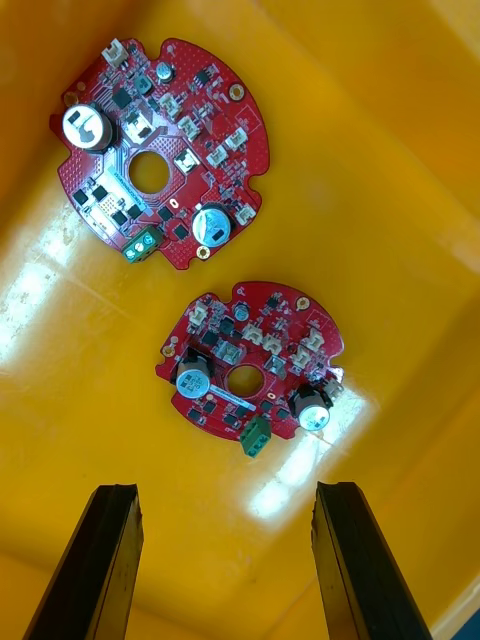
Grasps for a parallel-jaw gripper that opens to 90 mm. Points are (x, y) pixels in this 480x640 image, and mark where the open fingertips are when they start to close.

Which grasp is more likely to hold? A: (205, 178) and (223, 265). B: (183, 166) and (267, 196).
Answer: A

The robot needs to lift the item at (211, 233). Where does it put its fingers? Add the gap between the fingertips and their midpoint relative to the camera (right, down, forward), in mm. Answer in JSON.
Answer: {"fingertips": [[171, 210], [253, 236]], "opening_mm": 38, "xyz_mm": [-8, -38, 175]}

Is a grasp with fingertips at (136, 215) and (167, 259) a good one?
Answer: Yes

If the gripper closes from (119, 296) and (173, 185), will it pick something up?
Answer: Yes

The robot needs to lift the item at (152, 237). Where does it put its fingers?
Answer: [[121, 213], [167, 271]]

